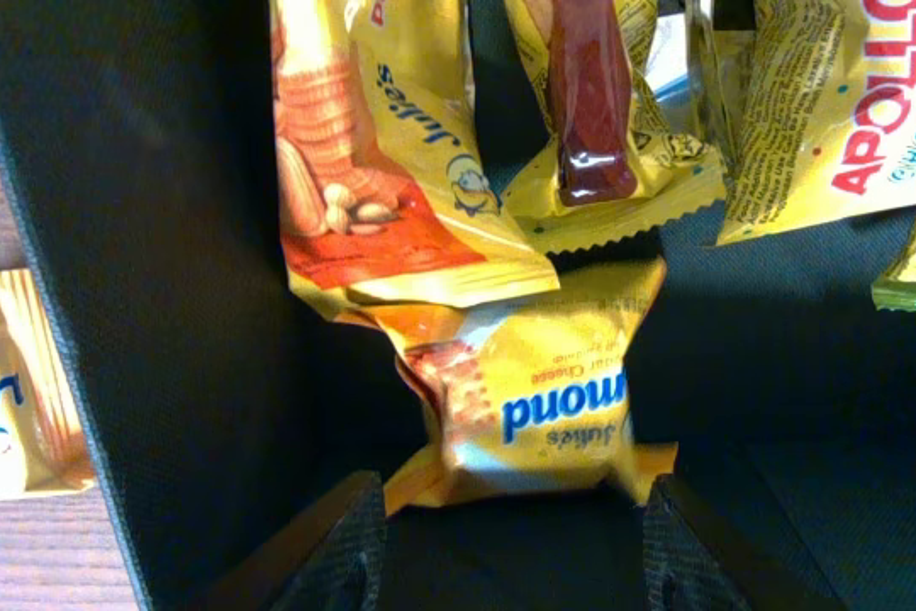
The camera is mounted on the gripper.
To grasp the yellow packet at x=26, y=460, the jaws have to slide left.
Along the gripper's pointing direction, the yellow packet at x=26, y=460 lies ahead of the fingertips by 40 mm.
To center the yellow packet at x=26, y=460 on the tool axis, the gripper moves 126 mm to the left and 27 mm down.
